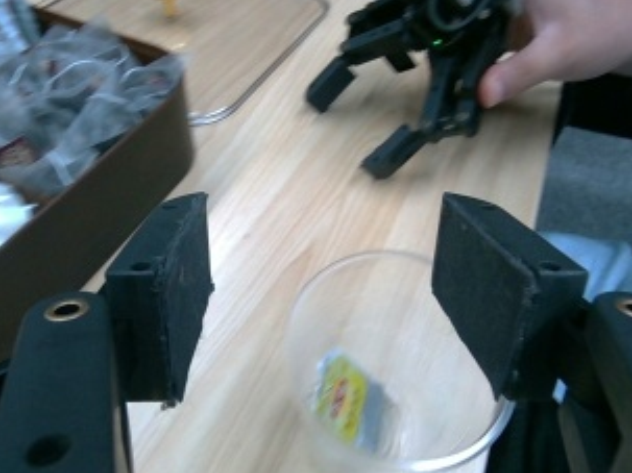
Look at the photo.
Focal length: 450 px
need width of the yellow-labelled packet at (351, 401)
~1.3 in
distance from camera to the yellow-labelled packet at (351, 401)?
~8.5 in
